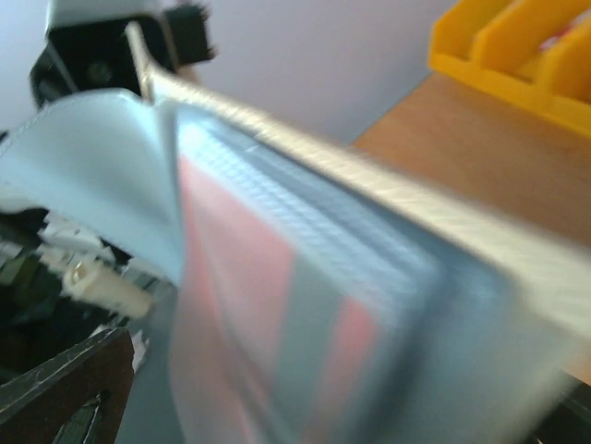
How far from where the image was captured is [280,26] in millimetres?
611

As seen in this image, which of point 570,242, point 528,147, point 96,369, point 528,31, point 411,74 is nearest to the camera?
point 96,369

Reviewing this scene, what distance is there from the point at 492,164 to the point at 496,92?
98 millimetres

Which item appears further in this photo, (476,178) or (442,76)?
(442,76)

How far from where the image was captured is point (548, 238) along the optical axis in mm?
346

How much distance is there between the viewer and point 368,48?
660 millimetres

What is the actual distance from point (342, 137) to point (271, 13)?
267mm

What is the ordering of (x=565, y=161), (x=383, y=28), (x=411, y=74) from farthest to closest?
(x=411, y=74) > (x=383, y=28) > (x=565, y=161)

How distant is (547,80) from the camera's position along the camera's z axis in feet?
1.244

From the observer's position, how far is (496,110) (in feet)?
1.594

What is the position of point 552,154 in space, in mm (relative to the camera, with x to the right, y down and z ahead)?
(285, -72, 395)

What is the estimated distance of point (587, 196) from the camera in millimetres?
345

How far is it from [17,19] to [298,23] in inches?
16.45

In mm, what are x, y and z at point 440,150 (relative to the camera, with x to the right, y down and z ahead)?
(210, -98, 513)

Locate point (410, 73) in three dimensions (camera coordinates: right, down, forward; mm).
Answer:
(228, -283, 700)

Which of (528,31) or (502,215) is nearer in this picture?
(502,215)

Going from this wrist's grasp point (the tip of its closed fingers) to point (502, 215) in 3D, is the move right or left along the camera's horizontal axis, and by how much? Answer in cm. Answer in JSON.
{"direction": "right", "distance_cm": 22.9}

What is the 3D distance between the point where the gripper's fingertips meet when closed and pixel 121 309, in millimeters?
819

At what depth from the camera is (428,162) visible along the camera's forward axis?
0.516m

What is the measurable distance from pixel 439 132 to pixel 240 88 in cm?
35.2

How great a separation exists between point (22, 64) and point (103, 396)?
65.3 cm

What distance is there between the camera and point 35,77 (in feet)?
0.682

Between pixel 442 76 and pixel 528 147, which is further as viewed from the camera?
pixel 442 76

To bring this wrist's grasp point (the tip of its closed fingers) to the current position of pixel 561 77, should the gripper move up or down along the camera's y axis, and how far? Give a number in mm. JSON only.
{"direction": "up", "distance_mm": 183}

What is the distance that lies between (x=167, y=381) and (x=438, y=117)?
0.627 metres

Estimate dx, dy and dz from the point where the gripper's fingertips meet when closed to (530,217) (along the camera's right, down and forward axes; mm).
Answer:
(244, -36, 276)

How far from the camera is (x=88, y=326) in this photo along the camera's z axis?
329.4cm
